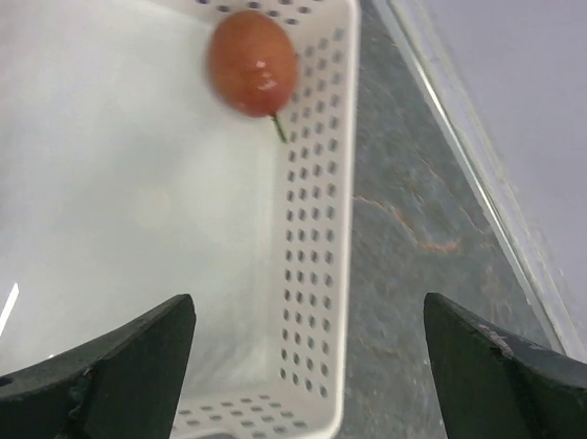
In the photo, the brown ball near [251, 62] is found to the left of the gripper.
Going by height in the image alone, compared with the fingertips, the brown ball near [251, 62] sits higher.
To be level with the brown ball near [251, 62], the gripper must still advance 17 cm.
